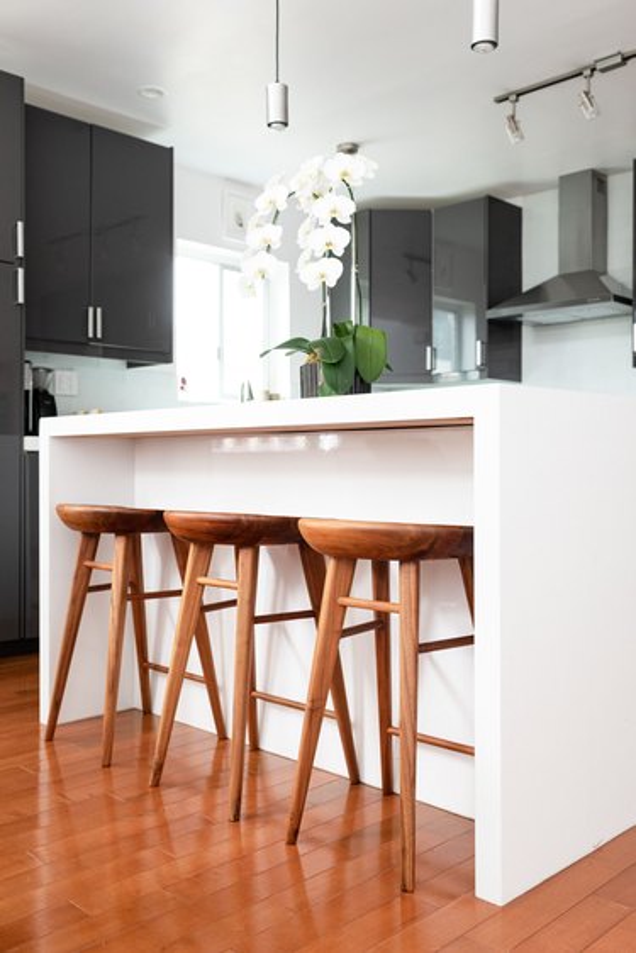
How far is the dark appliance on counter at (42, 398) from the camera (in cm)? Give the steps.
Opposite edges: (28, 360), (29, 436)
True size: about 36.4 cm
Size in the image = sqrt((29 - 28)^2 + (436 - 360)^2) = 76 px
Focal length: about 910 px
Depth = focal length * true size / size in the image = 910 * 36.4 / 76 = 435.8 cm
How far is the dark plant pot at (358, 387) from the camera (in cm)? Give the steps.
Opposite edges: (299, 390), (370, 385)
True size: about 18.6 cm
Size in the image = sqrt((370 - 299)^2 + (390 - 385)^2) = 71 px
Depth = focal length * true size / size in the image = 910 * 18.6 / 71 = 238.4 cm
